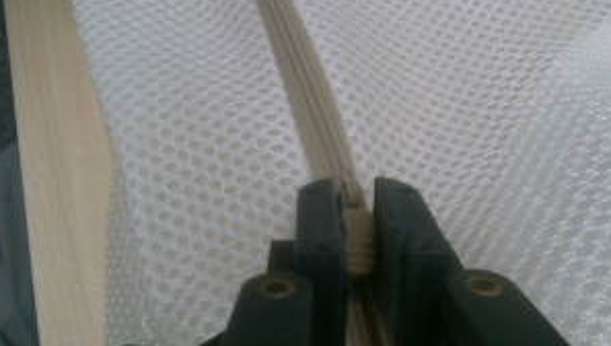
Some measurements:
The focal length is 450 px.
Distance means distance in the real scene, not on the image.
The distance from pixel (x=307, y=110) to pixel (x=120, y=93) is 5.5 centimetres.
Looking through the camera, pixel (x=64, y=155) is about 16.7 centimetres away.
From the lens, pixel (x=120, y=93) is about 13.1 centimetres away.
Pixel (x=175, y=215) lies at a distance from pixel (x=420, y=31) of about 10.5 centimetres.
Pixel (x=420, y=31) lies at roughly 15.7 centimetres from the camera.
